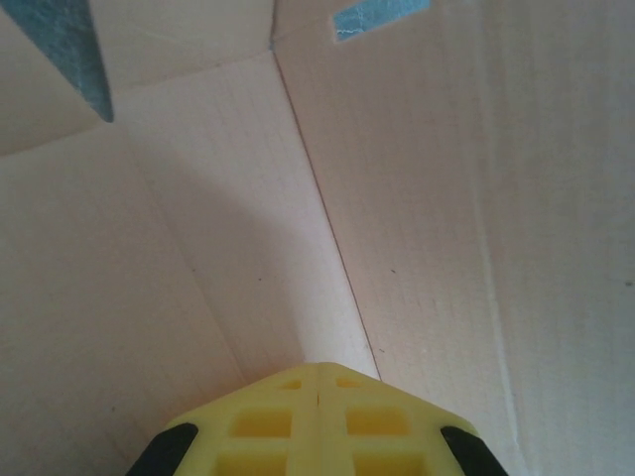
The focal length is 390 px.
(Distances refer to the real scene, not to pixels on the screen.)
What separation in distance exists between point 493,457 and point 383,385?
2.5cm

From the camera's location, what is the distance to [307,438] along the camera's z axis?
0.06 m

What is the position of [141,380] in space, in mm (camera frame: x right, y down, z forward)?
(-30, 25, 67)

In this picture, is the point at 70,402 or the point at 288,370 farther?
the point at 288,370

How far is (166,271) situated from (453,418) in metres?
0.06

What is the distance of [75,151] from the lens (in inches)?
2.20

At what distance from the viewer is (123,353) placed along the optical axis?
6.6 centimetres

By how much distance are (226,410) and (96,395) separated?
0.02 meters

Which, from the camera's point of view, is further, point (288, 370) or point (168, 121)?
point (288, 370)

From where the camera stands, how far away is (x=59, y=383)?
60mm

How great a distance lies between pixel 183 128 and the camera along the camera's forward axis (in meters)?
0.07

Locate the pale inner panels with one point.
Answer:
(446, 198)

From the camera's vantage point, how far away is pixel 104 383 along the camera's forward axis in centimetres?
6.4

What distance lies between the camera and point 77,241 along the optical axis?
2.43 inches

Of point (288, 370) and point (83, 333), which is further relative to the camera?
point (288, 370)

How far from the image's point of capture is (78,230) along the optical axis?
0.06m

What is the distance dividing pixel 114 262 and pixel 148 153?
2.0cm

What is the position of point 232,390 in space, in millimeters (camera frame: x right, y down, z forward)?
(-16, 30, 76)
